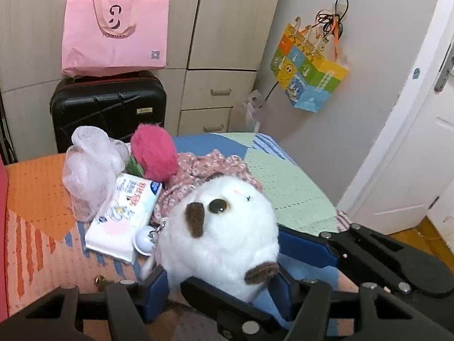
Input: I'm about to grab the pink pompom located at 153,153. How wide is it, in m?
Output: roughly 0.04 metres
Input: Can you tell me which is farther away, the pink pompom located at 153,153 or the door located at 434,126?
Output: the door
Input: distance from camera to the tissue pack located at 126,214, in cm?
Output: roughly 21 centimetres
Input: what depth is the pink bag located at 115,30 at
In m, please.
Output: roughly 0.62 metres
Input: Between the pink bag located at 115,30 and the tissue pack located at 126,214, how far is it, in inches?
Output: roughly 27 inches
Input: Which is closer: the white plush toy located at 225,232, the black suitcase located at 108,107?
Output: the white plush toy
